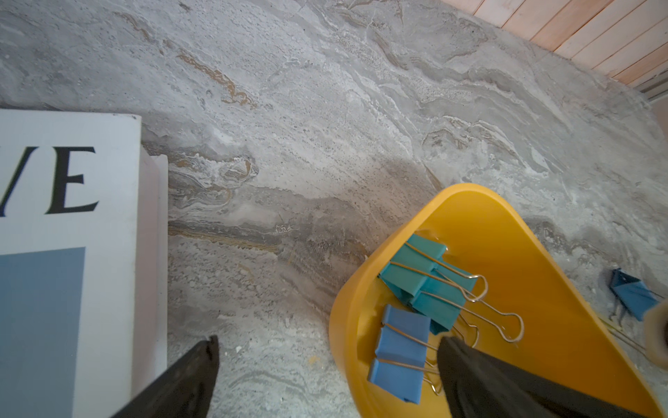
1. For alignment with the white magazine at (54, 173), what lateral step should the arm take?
0.128 meters left.
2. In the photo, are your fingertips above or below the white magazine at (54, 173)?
Below.
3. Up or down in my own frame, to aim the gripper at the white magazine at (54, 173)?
Up.
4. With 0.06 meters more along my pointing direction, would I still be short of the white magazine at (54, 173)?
No.
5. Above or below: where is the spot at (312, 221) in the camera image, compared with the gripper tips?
Above.
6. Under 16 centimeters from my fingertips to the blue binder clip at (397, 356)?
Yes.
